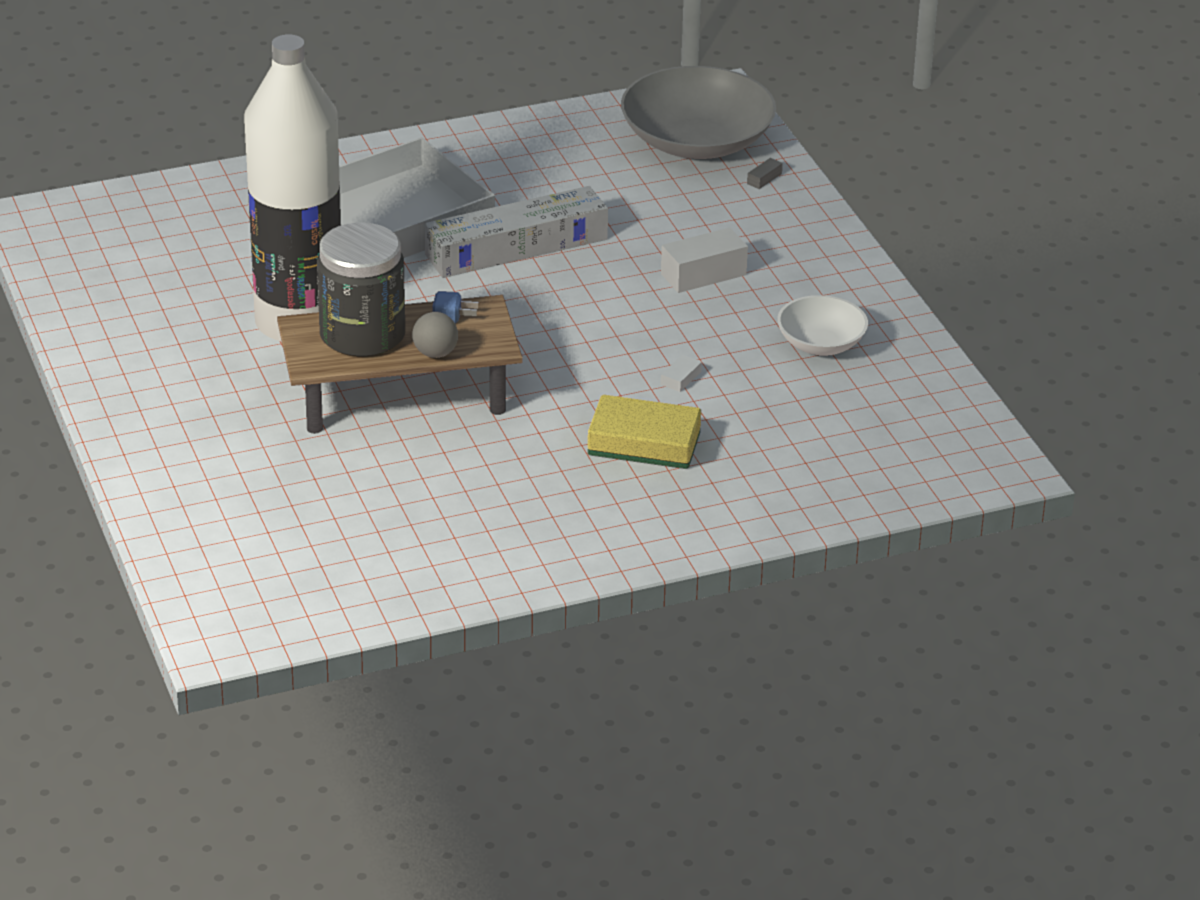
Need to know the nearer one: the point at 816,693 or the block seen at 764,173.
the block seen at 764,173

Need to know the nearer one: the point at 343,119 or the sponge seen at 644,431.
the sponge seen at 644,431

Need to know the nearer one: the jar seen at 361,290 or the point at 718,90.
the jar seen at 361,290

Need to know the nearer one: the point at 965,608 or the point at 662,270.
the point at 662,270

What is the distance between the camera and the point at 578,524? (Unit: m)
3.13 meters

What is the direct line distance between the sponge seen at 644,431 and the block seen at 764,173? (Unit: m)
0.49 meters

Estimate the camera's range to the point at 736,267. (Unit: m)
3.45 meters

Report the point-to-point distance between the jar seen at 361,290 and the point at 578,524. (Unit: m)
0.30 meters

